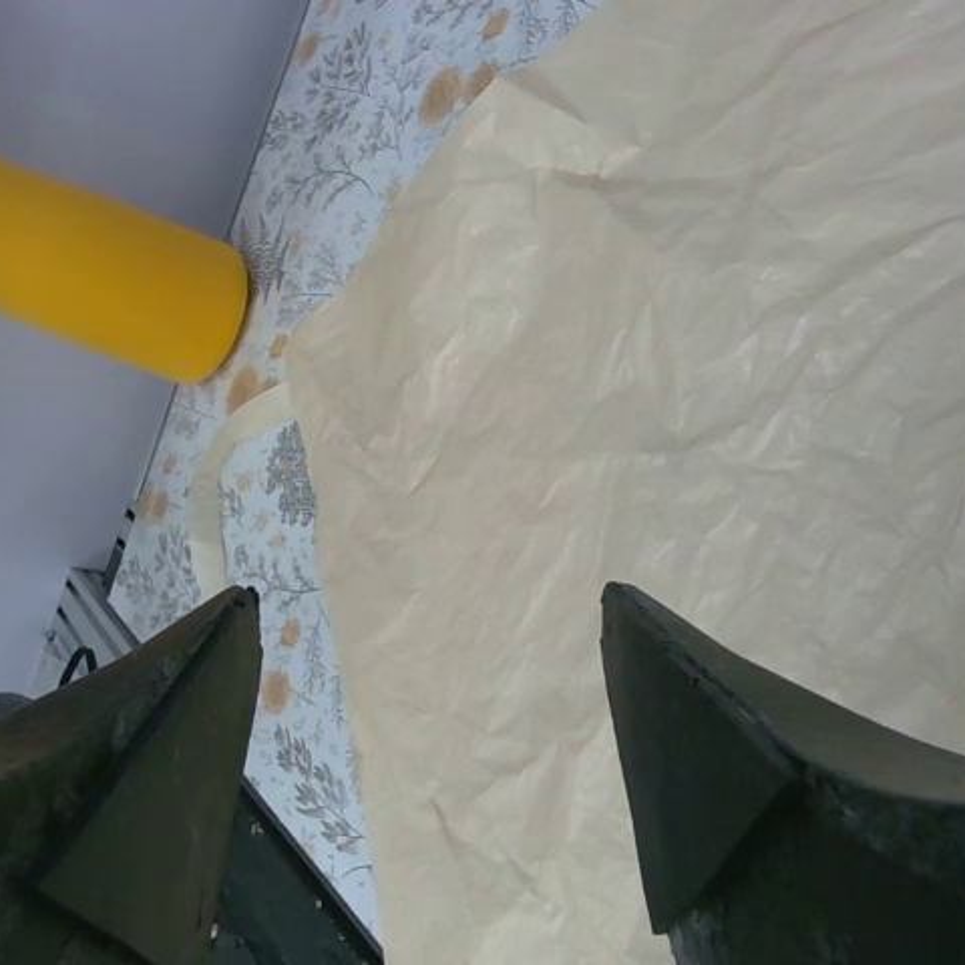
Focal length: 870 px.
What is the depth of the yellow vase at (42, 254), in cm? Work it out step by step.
Physical size ≈ 10.1 cm
Opposite edges: (18, 318), (69, 185)
Size in pixels = √((69 − 18)² + (318 − 185)²) = 142 px
Depth = focal length × physical size / size in pixels = 870 × 10.1 / 142 = 61.9 cm
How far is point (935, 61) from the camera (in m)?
0.324
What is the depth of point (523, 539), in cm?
42.8
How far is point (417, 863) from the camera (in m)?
0.433
